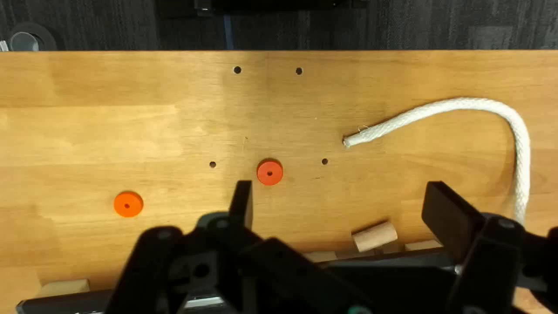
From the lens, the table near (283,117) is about 17.4 inches away.
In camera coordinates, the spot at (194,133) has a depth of 17.1 inches.
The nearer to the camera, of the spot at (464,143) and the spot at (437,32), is the spot at (464,143).
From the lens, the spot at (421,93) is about 17.6 inches away.
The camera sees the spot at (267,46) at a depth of 45.5 inches.
